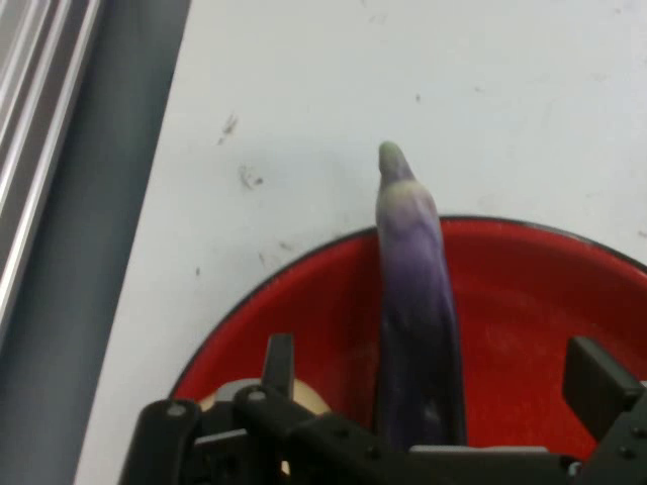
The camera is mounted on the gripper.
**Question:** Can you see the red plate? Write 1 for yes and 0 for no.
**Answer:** 1

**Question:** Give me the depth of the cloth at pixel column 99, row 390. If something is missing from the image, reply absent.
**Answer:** absent

